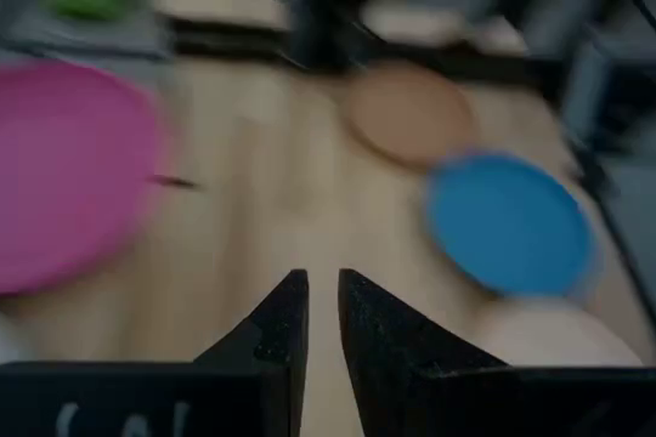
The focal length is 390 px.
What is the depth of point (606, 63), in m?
0.61
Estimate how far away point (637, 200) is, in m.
0.53
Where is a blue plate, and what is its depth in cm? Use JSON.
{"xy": [510, 226], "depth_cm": 47.2}
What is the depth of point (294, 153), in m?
0.51
